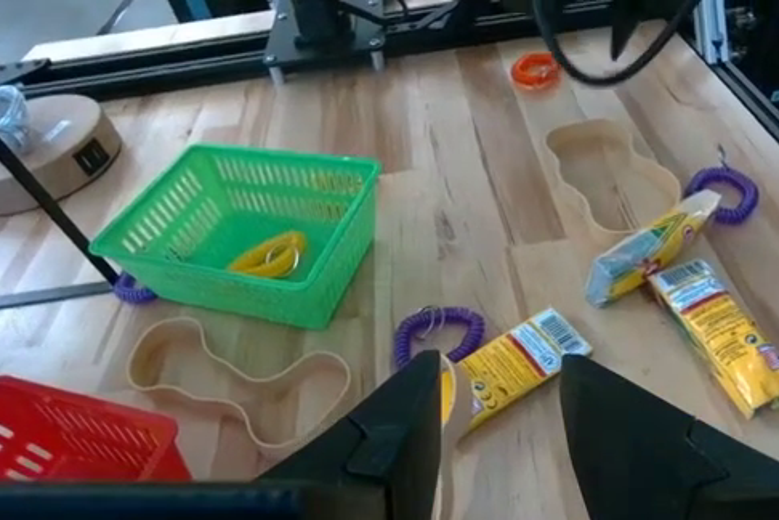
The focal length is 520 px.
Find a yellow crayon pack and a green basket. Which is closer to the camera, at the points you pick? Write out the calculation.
Yellow crayon pack: at (523, 361), depth ≈ 27.9 cm
Green basket: at (209, 209), depth ≈ 38.6 cm
Compare the depths: 27.9 < 38.6
Closer to the camera: yellow crayon pack
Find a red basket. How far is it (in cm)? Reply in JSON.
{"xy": [48, 442], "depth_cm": 26.9}
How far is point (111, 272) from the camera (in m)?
0.363
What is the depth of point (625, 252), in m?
0.294
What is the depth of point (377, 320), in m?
0.325
